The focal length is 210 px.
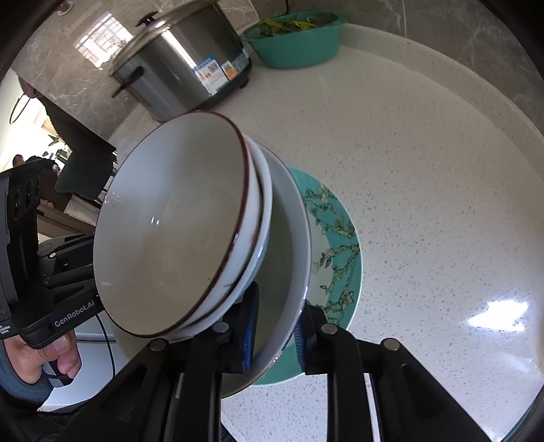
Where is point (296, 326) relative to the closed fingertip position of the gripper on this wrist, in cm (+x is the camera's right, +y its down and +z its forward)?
(1.0, 0.5, -4.3)

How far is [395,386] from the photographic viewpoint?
0.143ft

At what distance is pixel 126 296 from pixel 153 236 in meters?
0.052

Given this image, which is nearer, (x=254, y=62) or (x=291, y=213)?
(x=291, y=213)

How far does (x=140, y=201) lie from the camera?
135mm

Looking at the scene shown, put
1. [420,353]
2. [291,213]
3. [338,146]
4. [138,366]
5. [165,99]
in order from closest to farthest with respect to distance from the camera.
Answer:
1. [138,366]
2. [291,213]
3. [420,353]
4. [338,146]
5. [165,99]

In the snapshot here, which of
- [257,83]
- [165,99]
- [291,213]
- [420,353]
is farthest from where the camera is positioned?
[257,83]

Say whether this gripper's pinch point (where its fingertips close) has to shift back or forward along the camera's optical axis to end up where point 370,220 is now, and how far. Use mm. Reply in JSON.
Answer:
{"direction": "forward", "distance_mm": 49}

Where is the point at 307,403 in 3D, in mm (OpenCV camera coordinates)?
(33, 155, 143)

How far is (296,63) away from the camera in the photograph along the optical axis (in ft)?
0.904

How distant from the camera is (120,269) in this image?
0.116m

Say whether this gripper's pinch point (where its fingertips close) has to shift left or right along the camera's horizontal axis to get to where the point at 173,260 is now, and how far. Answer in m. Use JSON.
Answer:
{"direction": "left", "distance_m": 0.069}

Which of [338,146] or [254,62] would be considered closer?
[338,146]

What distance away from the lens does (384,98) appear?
209 mm

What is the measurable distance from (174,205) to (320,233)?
0.371 ft

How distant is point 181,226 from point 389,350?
0.142 meters

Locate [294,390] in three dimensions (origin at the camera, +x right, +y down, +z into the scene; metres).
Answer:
(0.021, 0.143, 0.151)

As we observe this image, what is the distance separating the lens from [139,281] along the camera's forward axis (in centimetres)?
11.9

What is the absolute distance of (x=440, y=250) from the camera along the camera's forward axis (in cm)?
14.5

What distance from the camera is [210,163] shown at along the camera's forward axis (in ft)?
0.397

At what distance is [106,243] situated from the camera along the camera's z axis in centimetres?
11.6

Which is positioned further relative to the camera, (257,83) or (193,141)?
(257,83)

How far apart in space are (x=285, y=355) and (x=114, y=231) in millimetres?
158

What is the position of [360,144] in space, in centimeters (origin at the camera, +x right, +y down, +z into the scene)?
(10.1, -10.1, 20.3)

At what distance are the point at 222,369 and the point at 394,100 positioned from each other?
12.93 inches

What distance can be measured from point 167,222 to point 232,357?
111 millimetres

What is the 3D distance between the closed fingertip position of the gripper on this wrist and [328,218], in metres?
0.071
